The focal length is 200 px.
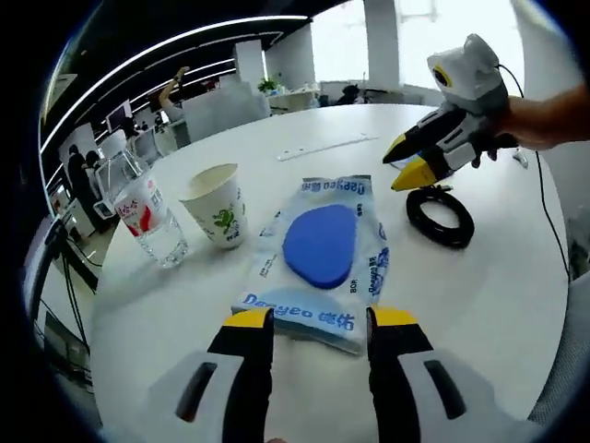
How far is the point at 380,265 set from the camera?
0.575 ft

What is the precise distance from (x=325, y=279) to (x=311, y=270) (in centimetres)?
1.6

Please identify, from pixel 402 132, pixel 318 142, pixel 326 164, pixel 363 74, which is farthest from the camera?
pixel 363 74

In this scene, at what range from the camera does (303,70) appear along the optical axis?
362.2cm

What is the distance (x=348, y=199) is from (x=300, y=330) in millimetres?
174

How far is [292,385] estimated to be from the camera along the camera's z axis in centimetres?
10.9

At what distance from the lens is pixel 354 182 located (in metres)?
0.26

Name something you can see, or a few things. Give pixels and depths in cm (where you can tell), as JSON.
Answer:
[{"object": "cable coil", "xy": [439, 217]}, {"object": "water bottle", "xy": [143, 208]}, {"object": "paper cup", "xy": [217, 203], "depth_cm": 17.1}, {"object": "white round table", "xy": [488, 295]}]

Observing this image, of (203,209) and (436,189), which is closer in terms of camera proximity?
(203,209)

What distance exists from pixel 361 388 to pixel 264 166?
0.39 m

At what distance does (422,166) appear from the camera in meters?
0.16

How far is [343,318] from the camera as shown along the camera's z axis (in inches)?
5.36

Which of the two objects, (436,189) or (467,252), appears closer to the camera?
(467,252)

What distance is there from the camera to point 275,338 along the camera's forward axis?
139 millimetres

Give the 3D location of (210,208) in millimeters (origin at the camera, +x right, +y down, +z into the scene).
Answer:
(-99, -19, 169)

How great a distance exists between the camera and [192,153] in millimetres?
576

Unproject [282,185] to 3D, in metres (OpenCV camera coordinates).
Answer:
(-0.050, -0.068, 0.311)

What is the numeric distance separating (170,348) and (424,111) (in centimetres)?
144.5
